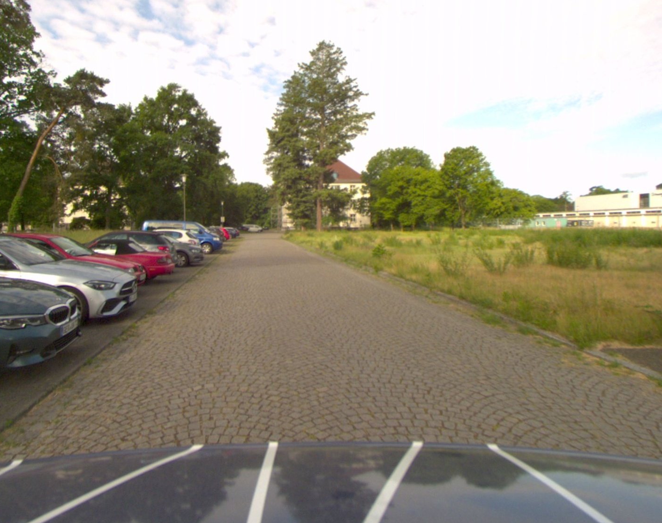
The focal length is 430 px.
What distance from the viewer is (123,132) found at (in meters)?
54.7

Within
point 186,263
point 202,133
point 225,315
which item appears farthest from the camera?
point 202,133

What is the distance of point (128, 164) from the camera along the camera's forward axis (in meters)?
57.2

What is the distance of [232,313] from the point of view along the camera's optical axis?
8.00 meters

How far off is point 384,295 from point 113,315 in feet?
20.2

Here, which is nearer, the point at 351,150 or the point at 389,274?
the point at 389,274

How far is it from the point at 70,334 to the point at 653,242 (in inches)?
894

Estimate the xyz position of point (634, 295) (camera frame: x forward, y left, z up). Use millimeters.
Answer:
(9978, -6206, -654)

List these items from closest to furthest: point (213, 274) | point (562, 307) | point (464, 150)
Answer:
point (562, 307)
point (213, 274)
point (464, 150)

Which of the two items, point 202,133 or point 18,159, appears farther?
point 202,133

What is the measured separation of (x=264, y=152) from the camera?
6791cm

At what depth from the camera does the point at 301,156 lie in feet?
211

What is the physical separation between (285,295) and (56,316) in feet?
19.6

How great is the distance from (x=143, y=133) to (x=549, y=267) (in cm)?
6929

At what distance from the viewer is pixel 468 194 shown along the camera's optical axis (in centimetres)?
5459

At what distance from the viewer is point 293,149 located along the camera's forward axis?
205 feet

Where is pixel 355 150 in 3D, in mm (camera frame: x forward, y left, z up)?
(63098, -3081, 16500)

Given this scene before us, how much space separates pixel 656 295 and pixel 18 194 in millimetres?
50902

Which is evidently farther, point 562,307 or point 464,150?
point 464,150

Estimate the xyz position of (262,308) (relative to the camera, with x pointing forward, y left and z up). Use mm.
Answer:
(8510, 1440, -927)

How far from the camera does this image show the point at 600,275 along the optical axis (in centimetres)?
1314

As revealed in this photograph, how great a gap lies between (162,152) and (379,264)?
65865mm

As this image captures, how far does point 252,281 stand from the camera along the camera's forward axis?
12.6 m
